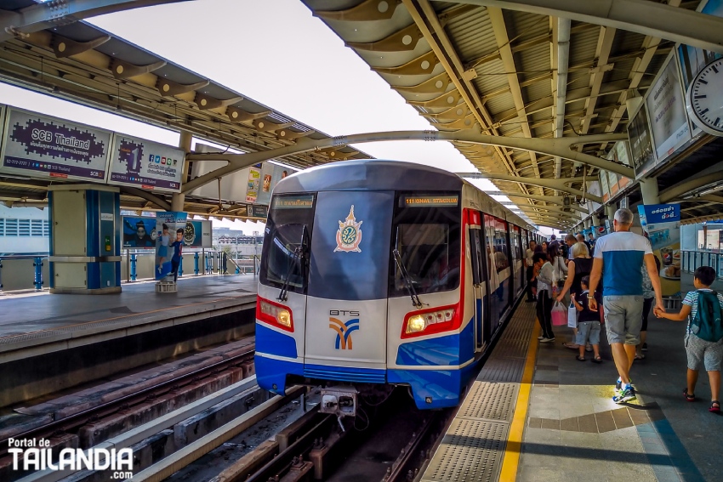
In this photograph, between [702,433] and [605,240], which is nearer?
[702,433]

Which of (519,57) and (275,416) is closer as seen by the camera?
(275,416)

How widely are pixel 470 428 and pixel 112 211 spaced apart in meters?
12.3

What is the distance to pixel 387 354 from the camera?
16.4 ft

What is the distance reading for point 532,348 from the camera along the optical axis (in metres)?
7.82

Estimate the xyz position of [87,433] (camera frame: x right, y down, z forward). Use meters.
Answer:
(-3.62, 2.54, 6.67)

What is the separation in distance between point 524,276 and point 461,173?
7.49 meters

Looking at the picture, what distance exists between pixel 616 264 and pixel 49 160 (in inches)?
443

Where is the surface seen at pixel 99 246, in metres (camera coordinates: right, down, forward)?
(-6.94, 0.14, 13.38)

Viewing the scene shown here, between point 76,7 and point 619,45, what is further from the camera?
point 619,45

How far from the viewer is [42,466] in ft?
19.3

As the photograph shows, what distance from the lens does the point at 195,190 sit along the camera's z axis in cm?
1623

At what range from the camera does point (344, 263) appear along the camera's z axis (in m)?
5.24

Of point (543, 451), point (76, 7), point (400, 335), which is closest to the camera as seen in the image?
point (543, 451)

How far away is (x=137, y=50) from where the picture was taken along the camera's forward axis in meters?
9.26

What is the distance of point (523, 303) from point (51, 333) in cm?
1035

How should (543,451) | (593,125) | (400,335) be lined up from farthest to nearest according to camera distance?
1. (593,125)
2. (400,335)
3. (543,451)

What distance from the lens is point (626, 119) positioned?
13.6 m

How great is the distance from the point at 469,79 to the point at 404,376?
648cm

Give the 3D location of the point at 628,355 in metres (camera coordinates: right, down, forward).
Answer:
(2.72, 1.17, 5.14)

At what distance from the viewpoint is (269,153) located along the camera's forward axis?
14.4 m

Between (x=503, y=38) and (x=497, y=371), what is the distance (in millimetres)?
5048

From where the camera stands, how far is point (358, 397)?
5.33 meters
